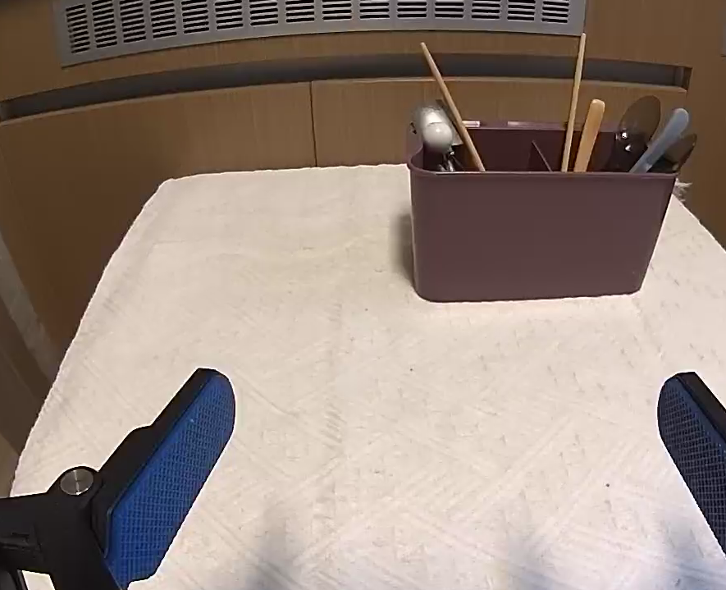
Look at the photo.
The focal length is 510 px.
**Question:** The point at (456, 567) or the point at (52, 476), farther from camera? Return JSON.
**Answer:** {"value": "point at (52, 476)"}

**Question:** i need the depth for the point at (493, 285)
Give it in cm. Return JSON.
**Answer:** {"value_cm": 34.7}

**Question:** What's the distance to the point at (49, 75) from the camera position? Give it in cm. Return JSON.
**Answer:** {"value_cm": 47.3}

**Question:** Need depth of the point at (477, 89) from the camera. Give it in cm. Return JSON.
**Answer:** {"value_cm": 48.6}

**Question:** Depth of the point at (504, 253) from the viewer? Give it in cm. Return JSON.
**Answer:** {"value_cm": 32.8}

**Question:** Using depth, how far is the point at (477, 89) from the point at (718, 18)? Give it in cm. Return JSON.
**Answer:** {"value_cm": 31.0}

**Question:** What is the direct line distance between the point at (49, 75) and the point at (493, 285)? Give it in cm. Return JSON.
**Answer:** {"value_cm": 54.3}

**Question:** I want to know how far the point at (718, 18) is from the camera. Give it in cm. Return JSON.
**Answer:** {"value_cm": 40.5}

